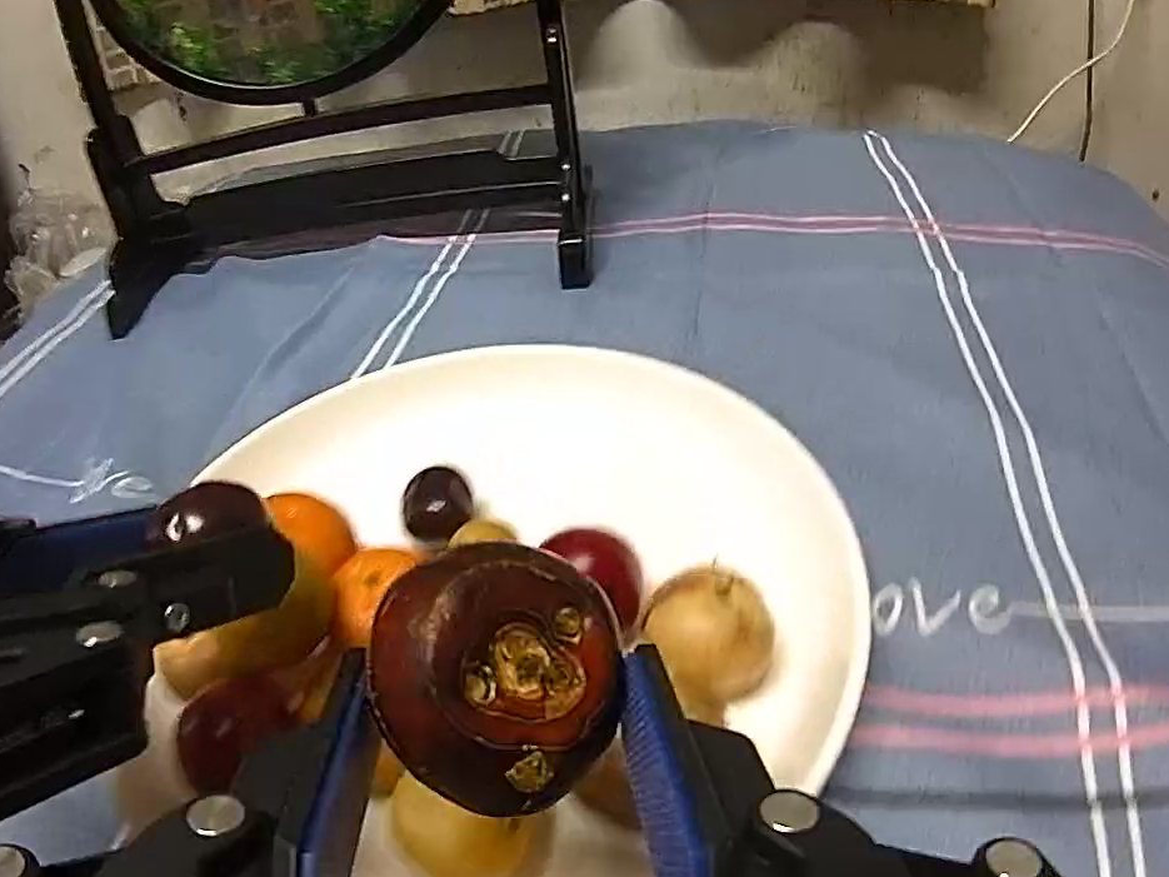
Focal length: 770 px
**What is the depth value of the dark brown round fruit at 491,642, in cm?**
About 11.1 cm

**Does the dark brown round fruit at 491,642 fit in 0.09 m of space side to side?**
Yes

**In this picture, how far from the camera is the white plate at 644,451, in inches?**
About 11.6 in

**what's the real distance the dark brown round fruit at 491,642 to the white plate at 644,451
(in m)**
About 0.195 m

